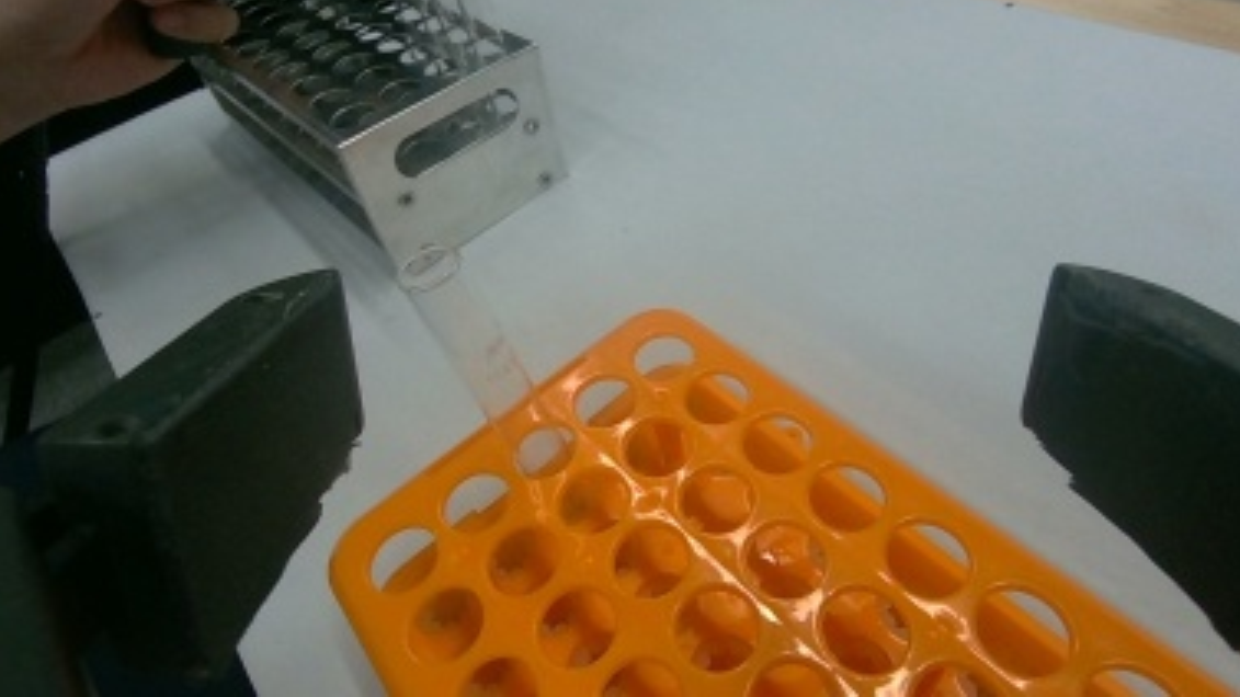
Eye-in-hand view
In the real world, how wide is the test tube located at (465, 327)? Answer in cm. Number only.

1.2

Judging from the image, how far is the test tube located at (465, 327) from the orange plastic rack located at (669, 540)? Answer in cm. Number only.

7.2

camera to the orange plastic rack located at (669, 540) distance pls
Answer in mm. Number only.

174

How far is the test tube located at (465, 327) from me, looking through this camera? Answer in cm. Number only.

15.7

